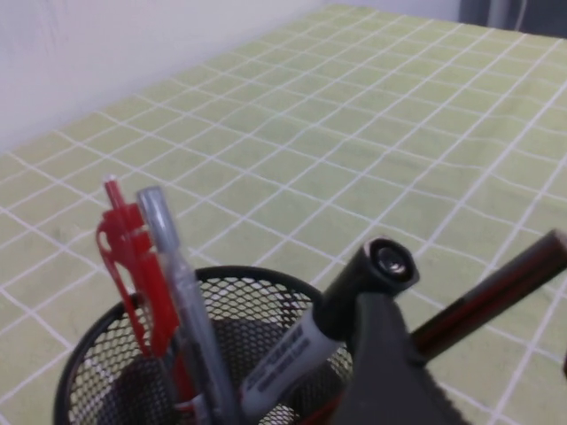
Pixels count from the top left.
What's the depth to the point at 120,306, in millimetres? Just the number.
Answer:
184
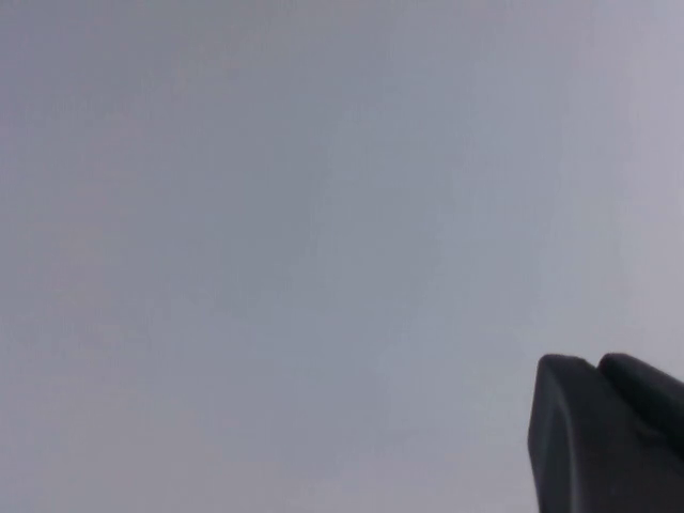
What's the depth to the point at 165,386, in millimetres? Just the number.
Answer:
376
